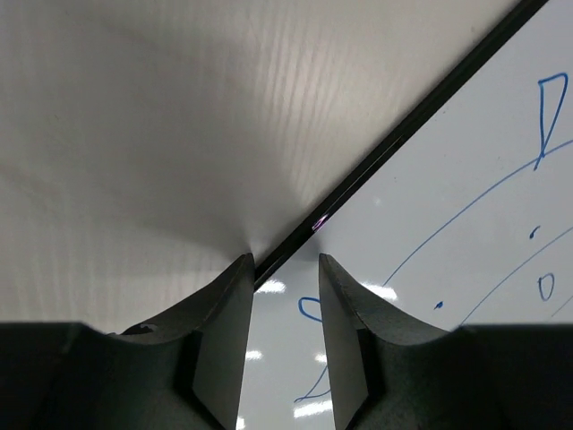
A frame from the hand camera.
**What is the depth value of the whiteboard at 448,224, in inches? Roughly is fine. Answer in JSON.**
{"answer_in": 7}

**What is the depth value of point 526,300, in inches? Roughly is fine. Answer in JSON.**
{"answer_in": 9}

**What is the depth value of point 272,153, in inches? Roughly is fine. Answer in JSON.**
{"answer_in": 5}

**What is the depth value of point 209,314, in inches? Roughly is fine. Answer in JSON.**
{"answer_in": 3}

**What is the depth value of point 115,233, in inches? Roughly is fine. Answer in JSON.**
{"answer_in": 5}

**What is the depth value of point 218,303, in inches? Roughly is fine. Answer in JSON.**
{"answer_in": 4}

